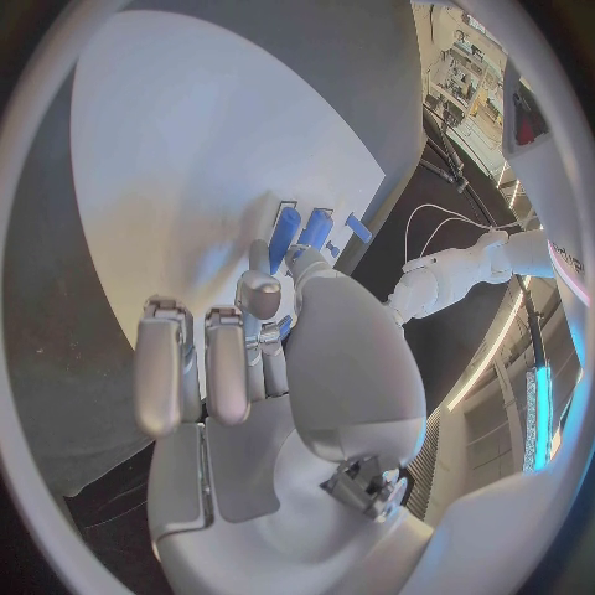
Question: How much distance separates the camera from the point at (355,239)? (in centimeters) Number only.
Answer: 40.0

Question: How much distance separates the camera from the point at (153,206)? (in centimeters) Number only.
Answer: 6.1

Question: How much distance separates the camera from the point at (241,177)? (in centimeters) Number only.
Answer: 9.0

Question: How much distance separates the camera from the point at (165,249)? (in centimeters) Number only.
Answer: 8.0

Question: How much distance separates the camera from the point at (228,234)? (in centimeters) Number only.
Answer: 11.1

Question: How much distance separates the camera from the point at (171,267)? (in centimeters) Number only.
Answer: 9.0

